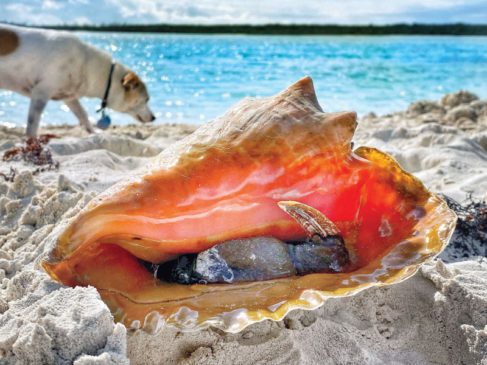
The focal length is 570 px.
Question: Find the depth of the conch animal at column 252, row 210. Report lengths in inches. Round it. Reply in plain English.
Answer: The conch animal at column 252, row 210 appears at a camera distance of 12in.

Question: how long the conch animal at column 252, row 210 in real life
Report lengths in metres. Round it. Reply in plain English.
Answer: At its longest, the conch animal at column 252, row 210 measures roughly 0.21m.

